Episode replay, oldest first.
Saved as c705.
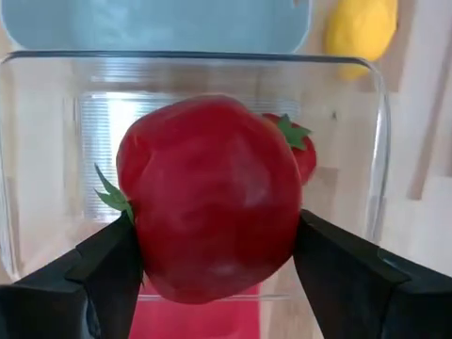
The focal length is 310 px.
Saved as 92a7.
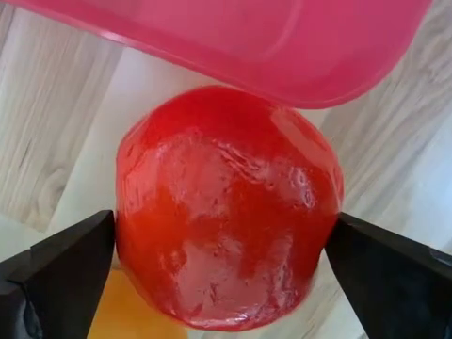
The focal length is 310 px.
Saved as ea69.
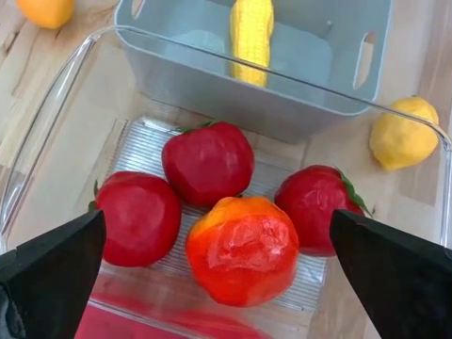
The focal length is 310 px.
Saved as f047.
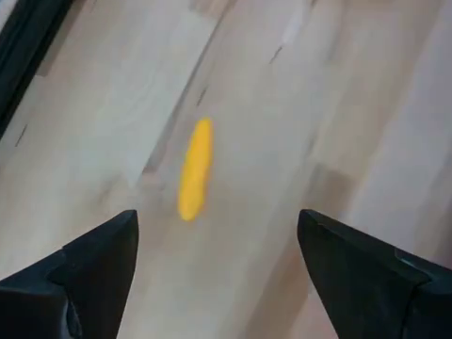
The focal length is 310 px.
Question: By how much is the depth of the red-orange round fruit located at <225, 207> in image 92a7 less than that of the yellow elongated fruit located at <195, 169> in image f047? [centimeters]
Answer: 10.8 cm.

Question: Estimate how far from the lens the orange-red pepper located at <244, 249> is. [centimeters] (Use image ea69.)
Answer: 18.3 cm.

